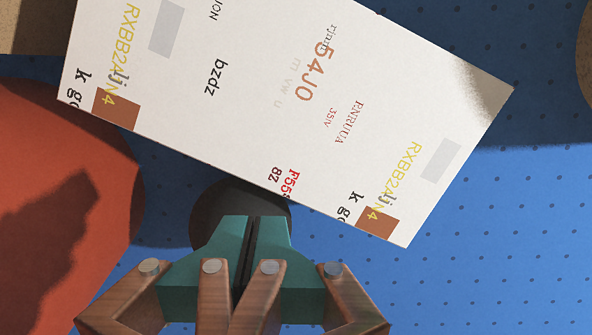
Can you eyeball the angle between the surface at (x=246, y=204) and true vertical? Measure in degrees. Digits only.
40
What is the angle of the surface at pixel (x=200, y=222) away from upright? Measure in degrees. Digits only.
42
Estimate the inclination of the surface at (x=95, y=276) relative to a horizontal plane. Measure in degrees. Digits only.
84
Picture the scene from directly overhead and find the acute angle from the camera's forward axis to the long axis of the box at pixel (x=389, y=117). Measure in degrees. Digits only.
66
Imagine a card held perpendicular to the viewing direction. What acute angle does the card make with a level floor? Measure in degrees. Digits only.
19
